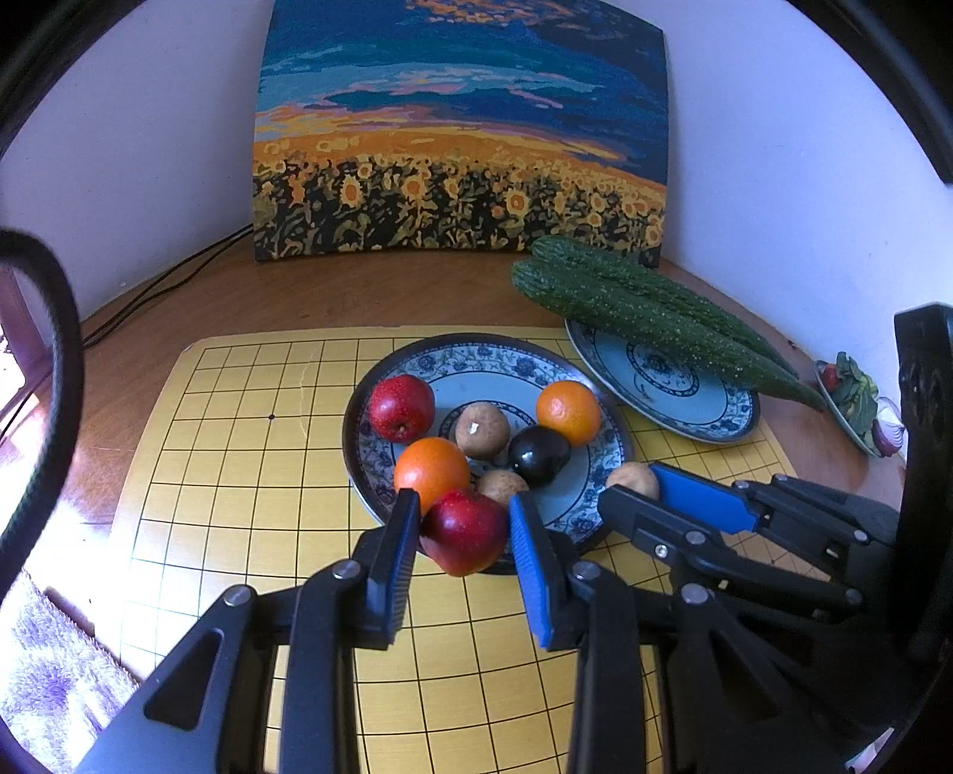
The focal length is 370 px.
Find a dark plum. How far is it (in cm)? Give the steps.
Pixel: (538, 454)
Opposite edges: (518, 433), (558, 472)
Apparent span = √((558 − 518)² + (472 − 433)²) = 56 px
Actual span ≈ 2.6 cm
Depth = focal length × actual span ÷ apparent span = 370 × 2.6 ÷ 56 = 17.2 cm
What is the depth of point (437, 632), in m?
0.12
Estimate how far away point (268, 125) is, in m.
0.24
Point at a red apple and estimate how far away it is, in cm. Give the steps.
Pixel: (401, 406)
Opposite edges: (394, 443), (408, 374)
Apparent span = √((408 − 394)² + (443 − 374)²) = 70 px
Actual span ≈ 3.2 cm
Depth = focal length × actual span ÷ apparent span = 370 × 3.2 ÷ 70 = 16.9 cm
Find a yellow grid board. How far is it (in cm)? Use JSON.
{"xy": [239, 477], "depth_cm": 15.7}
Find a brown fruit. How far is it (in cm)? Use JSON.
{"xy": [633, 480], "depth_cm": 13.5}
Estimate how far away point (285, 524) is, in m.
0.15
